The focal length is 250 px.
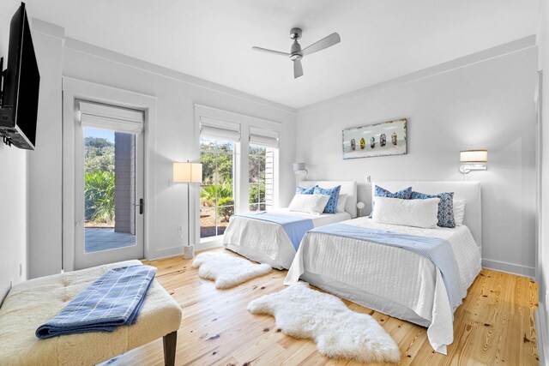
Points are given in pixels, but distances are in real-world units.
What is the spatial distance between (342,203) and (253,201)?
5.46 feet

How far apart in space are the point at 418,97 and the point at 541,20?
159 cm

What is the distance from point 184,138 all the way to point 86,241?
1853mm

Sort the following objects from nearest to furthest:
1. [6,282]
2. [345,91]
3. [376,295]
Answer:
[6,282], [376,295], [345,91]

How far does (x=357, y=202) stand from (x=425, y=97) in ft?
6.24

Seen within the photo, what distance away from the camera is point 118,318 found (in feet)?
3.96

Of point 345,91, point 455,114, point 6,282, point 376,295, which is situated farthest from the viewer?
point 345,91

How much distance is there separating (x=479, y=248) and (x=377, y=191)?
1.35m

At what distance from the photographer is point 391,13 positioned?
244 cm

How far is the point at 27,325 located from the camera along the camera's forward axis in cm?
118

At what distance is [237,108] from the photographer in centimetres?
454

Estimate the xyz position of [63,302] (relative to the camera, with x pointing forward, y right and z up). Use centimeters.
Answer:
(144, -120, -68)

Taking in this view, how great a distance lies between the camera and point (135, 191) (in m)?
3.54

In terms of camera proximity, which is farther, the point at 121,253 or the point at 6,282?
the point at 121,253

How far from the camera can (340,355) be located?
5.41ft

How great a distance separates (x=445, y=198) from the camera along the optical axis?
306 cm

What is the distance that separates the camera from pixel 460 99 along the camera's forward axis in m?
3.38

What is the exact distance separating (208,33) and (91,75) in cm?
155

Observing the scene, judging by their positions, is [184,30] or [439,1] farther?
[184,30]

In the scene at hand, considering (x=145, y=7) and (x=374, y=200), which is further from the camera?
(x=374, y=200)

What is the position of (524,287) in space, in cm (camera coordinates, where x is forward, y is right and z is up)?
(265, 261, -109)

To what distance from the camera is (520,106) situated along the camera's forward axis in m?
2.95

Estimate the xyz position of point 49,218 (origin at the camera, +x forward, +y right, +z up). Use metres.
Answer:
(2.68, -2.38, -0.37)
